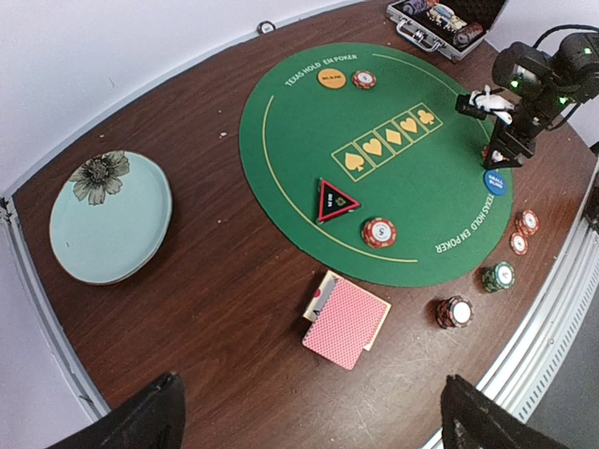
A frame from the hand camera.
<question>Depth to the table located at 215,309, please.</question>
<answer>370 millimetres</answer>
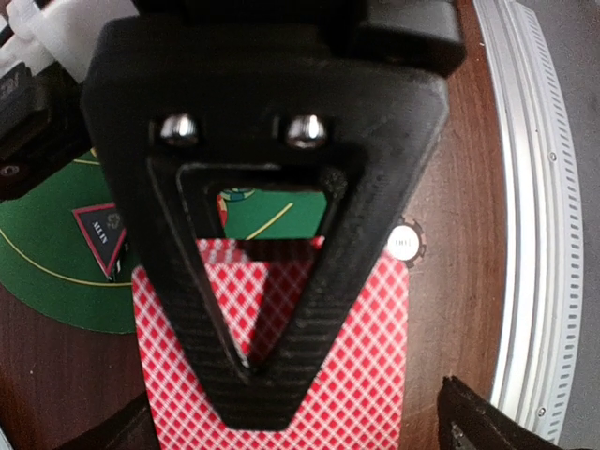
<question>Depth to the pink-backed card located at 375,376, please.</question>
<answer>66 millimetres</answer>
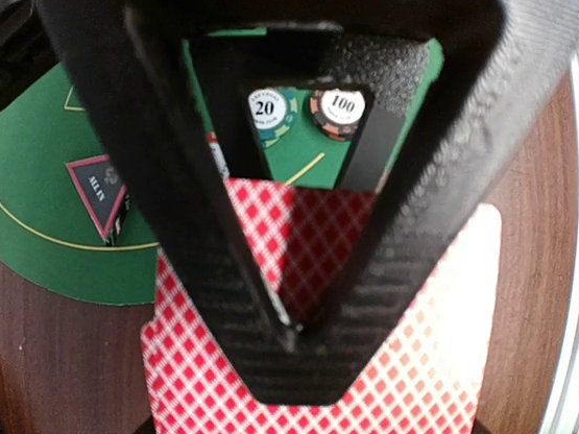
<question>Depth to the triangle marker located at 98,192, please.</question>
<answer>204 millimetres</answer>
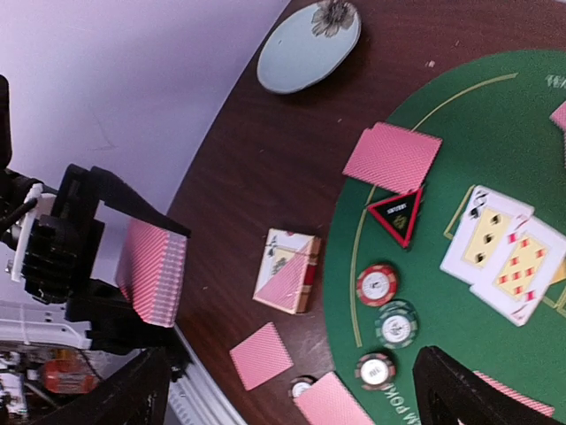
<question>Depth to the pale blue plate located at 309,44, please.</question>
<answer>443 millimetres</answer>
